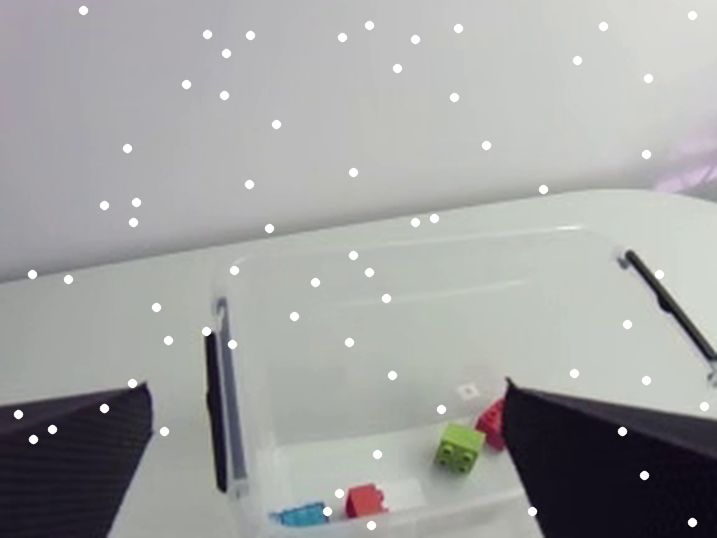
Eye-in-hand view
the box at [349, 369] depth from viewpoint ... 41 cm.
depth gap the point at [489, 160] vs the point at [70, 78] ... 26 cm.
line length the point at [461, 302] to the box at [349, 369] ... 9 cm.
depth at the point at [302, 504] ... 40 cm.
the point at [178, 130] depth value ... 54 cm.
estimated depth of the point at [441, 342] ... 42 cm.
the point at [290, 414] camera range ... 42 cm.
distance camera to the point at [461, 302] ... 40 cm.
